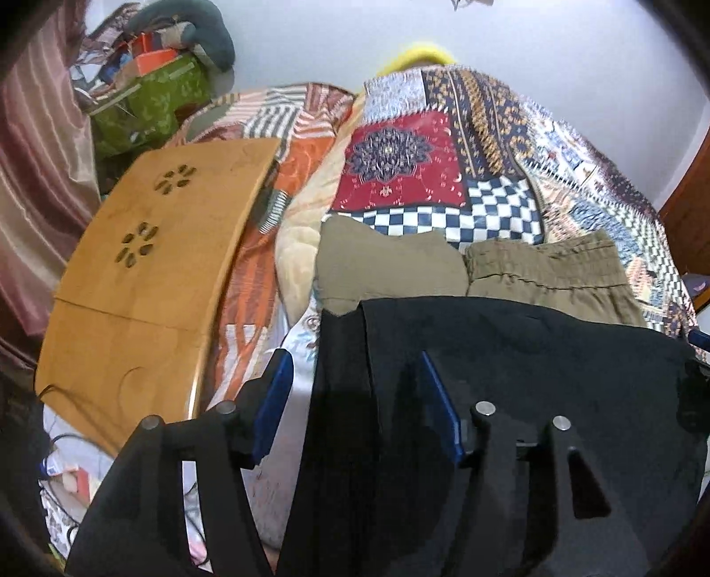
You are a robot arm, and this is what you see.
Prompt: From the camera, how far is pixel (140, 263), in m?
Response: Roughly 0.271 meters.

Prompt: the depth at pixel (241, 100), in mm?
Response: About 550 millimeters from the camera.

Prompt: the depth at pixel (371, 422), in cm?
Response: It's roughly 12.0 centimeters from the lens.

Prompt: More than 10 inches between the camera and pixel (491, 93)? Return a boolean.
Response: True

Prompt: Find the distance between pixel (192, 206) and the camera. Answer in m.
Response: I'd estimate 0.324 meters.

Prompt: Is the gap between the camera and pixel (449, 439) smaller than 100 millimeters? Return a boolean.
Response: True

